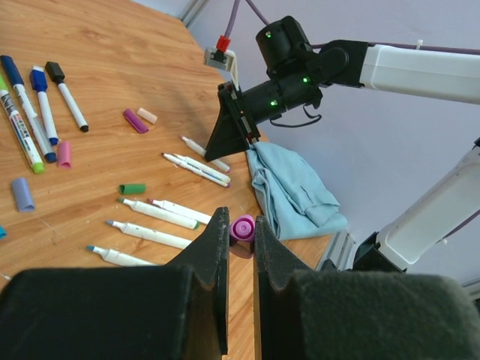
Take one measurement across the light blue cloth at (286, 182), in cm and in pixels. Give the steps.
Actual size: about 23.4 cm
Edges: (264, 142), (317, 236)
Apparent size = sqrt((317 - 264)^2 + (236 - 142)^2) = 108 px
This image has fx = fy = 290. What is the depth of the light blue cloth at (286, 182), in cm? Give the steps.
Distance = focal length * actual size / apparent size = 290 * 23.4 / 108 = 62.8 cm
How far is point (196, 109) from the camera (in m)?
0.593
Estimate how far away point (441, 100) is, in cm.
63.9
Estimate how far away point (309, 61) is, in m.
0.423
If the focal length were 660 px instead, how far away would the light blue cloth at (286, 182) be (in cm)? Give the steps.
Distance = focal length * actual size / apparent size = 660 * 23.4 / 108 = 143.0 cm
